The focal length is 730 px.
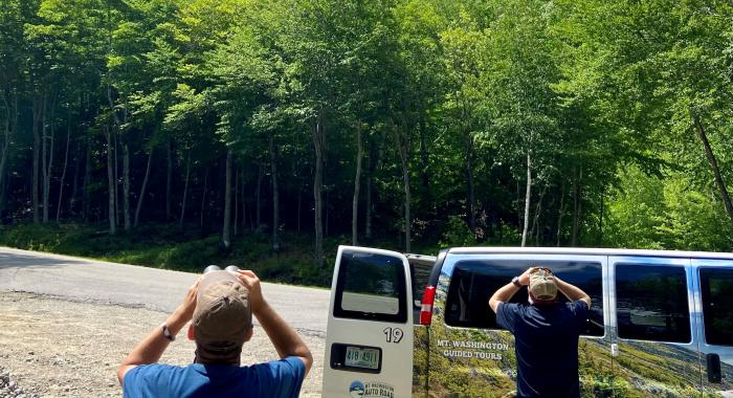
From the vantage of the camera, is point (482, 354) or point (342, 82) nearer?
point (482, 354)

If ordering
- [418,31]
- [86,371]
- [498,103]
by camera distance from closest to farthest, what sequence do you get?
[86,371] < [498,103] < [418,31]

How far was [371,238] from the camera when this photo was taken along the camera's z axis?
4034 centimetres

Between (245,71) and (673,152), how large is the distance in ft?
59.4

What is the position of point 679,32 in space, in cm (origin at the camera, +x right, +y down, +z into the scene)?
(853, -453, 2003)

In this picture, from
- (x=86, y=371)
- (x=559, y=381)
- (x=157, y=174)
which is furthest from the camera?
(x=157, y=174)

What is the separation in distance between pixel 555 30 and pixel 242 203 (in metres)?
24.2

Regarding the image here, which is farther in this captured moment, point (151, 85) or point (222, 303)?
point (151, 85)

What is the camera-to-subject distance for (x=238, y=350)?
251 centimetres

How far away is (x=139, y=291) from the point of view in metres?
19.5

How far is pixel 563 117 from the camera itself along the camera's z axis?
2611 centimetres

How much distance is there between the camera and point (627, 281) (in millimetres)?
6152

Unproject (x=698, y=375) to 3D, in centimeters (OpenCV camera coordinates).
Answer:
(268, 142, 591)

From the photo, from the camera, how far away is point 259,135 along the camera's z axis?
36.8 meters

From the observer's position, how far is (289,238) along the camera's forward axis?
41.9 m

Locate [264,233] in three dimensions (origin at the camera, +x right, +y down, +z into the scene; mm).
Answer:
(-6059, 2020, 43562)

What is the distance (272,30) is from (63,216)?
96.0 feet

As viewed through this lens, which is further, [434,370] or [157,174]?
[157,174]

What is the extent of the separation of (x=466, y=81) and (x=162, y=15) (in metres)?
18.6

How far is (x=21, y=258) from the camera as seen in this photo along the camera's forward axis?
26656mm

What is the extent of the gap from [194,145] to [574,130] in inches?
932

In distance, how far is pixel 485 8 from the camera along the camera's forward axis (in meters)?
36.6

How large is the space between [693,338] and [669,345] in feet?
0.65
